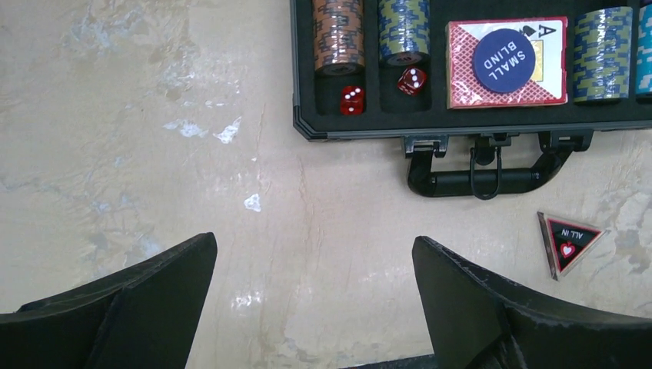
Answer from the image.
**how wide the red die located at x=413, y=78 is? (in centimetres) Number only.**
2.0

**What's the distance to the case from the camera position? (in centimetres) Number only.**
26.4

